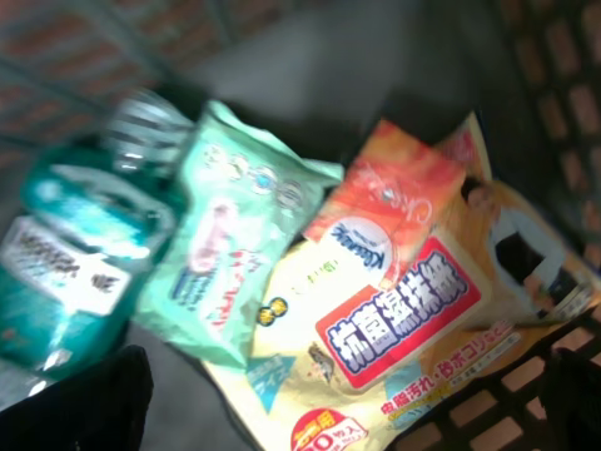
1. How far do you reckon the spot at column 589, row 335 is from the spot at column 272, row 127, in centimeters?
21.3 cm
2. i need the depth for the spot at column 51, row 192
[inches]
7.7 in
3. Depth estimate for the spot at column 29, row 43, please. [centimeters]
13.3 cm
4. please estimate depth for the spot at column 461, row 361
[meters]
0.204 m
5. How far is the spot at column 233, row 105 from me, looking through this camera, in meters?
0.226 m
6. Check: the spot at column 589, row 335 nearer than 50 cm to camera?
yep
